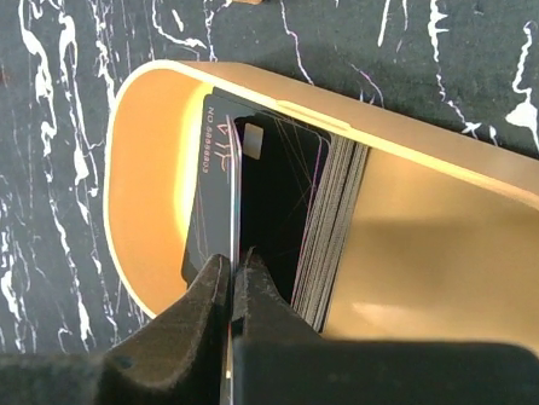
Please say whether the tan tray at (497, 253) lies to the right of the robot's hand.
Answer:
Yes
